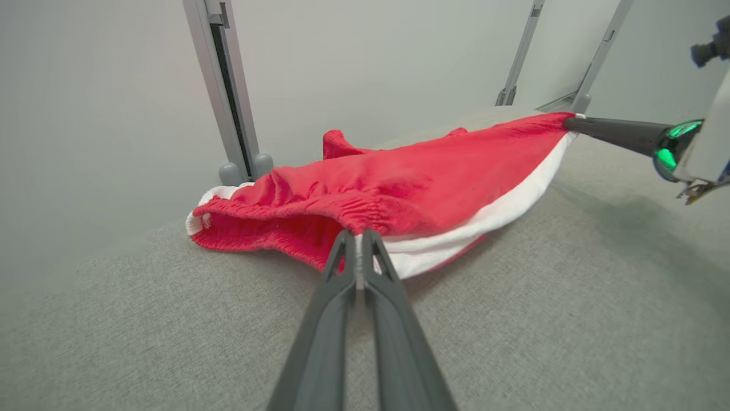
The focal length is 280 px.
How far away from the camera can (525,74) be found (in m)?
1.068

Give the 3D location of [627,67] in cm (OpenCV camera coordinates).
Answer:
(85.5, -49.6, 87.4)

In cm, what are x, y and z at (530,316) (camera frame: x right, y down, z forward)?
(10.7, 6.4, 18.0)

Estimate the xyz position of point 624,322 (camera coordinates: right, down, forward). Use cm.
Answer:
(17.3, 6.9, 18.0)

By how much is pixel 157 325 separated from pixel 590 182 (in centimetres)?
43.7

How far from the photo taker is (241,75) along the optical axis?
49.1 cm

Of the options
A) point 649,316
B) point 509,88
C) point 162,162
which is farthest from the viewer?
point 509,88

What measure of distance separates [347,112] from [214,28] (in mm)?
316

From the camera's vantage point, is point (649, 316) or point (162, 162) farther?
point (162, 162)

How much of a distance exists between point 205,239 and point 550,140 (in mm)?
331

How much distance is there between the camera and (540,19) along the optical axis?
36.61 inches

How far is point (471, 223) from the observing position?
20.1 cm

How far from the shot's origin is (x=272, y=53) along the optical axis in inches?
19.82

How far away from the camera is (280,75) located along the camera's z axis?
534 mm

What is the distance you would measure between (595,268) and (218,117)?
0.578m

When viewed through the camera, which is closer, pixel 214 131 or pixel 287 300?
pixel 287 300

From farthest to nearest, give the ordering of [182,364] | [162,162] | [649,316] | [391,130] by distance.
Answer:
[391,130] > [162,162] > [649,316] > [182,364]

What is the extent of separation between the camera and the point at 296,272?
0.202 m

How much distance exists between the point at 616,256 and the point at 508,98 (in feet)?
3.483

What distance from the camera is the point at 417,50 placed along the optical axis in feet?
2.306

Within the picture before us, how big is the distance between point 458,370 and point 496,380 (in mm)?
21

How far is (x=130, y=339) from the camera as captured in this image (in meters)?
0.161

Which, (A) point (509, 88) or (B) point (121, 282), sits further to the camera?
(A) point (509, 88)
